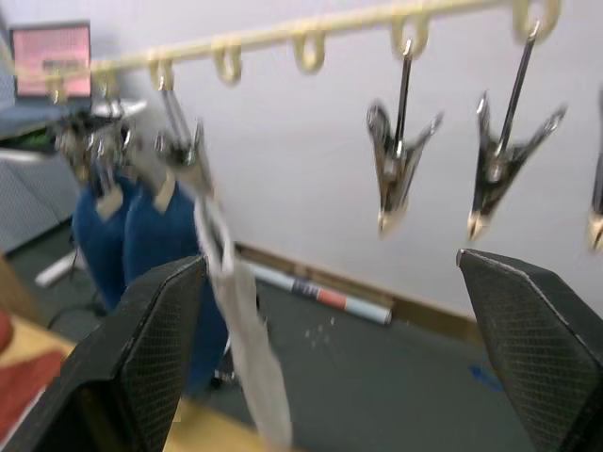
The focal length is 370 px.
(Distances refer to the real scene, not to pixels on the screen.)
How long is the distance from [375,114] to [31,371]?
0.393 metres

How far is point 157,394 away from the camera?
69mm

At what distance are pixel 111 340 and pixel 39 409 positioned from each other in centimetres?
1.3

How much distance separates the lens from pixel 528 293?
74 millimetres

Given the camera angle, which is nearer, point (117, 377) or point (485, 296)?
point (117, 377)

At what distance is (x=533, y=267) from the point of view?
0.080m

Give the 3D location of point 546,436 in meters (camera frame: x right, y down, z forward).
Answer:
(0.046, 0.040, 0.068)

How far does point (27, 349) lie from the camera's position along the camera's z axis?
1.242 feet

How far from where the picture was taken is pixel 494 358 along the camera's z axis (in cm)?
8.8

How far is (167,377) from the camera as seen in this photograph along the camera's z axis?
7.3cm

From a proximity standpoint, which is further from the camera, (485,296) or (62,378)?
(485,296)

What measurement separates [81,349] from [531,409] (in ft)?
0.281

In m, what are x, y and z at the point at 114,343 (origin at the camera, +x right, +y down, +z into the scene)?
(-0.032, 0.021, 0.062)

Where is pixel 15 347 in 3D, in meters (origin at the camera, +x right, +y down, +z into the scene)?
(-0.302, 0.131, 0.383)

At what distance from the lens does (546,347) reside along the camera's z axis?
6.8 cm

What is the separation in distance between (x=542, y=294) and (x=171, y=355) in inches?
2.93

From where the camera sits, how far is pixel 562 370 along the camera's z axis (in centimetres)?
6.3

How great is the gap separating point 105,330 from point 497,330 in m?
0.084

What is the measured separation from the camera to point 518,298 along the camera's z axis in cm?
7.7
